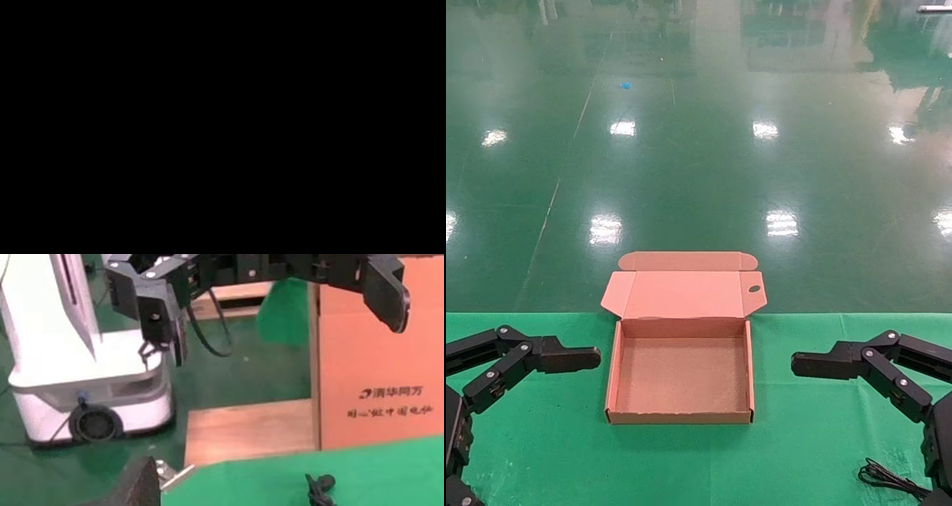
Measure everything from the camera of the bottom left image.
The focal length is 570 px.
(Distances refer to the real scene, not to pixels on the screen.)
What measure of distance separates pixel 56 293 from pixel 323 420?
1086 millimetres

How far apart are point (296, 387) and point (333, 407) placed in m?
0.896

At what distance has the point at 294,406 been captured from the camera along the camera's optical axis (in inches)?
90.56

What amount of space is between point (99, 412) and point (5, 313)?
18.45 inches

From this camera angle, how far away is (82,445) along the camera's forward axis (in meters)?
2.360

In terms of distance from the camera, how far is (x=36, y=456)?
7.610ft

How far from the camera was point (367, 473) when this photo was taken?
891 millimetres

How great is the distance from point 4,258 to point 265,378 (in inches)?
43.98

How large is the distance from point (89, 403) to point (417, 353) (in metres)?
1.286

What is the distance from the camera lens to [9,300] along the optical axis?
2129mm

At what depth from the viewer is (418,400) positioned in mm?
1573

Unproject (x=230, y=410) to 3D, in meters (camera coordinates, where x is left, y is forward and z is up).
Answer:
(-0.040, 2.352, -0.126)

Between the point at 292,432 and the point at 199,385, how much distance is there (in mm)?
608

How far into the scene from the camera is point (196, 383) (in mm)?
2625

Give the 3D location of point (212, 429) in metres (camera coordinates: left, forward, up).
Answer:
(0.032, 2.237, -0.195)

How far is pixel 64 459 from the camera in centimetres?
228.6

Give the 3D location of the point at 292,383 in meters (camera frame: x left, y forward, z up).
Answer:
(-0.314, 2.525, -0.019)

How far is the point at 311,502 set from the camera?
2.727 ft
